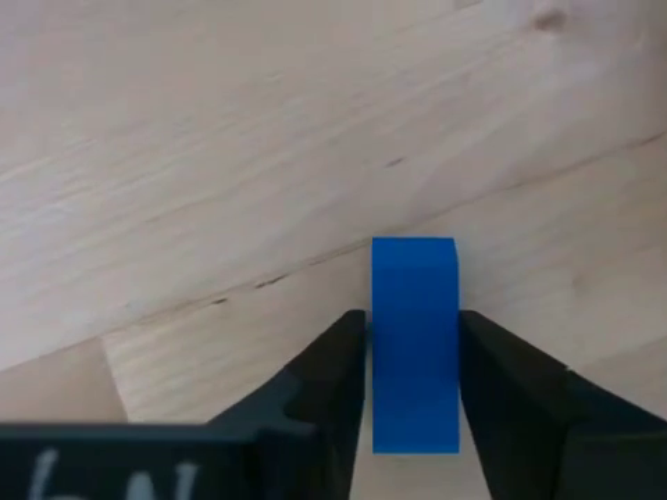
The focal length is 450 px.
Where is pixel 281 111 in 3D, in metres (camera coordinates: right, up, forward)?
(-0.013, 0.034, 0.112)

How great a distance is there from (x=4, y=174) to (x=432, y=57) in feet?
0.364

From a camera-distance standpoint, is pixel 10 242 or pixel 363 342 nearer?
pixel 363 342

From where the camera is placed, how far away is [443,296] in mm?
99

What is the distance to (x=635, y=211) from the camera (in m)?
0.104

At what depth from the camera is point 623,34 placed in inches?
4.07

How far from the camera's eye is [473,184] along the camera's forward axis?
108mm

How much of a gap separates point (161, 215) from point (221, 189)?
1.6 centimetres

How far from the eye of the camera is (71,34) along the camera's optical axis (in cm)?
11.7

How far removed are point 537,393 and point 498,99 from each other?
7.4 cm

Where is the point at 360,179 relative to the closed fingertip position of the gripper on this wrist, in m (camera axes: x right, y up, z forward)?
(-0.013, 0.036, 0.003)

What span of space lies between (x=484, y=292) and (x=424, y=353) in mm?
23

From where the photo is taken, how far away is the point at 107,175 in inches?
4.60

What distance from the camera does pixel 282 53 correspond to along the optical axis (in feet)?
0.366

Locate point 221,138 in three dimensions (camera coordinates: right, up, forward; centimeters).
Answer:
(-2.7, 2.8, 11.4)

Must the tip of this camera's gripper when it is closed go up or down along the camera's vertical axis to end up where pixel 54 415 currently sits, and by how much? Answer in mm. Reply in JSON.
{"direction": "down", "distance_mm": 24}

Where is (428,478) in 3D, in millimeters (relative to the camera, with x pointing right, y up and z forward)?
(24, -58, 111)

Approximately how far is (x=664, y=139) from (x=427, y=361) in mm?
80

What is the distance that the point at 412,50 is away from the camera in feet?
0.356

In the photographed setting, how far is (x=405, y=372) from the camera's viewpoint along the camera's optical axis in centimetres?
10.0

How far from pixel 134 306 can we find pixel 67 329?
0.018 metres

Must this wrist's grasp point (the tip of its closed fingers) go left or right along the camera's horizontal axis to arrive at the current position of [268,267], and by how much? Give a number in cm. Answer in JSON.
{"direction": "left", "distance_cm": 3.6}

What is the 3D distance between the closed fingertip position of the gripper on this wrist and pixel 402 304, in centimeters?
1.1
